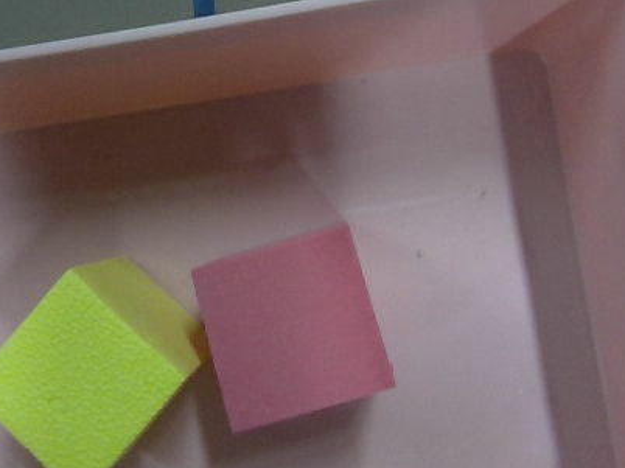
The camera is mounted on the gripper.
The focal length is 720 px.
Q1. To pick up the yellow-green block, how wide is it across?
A: 4.5 cm
B: 8.2 cm
C: 2.5 cm
A1. B: 8.2 cm

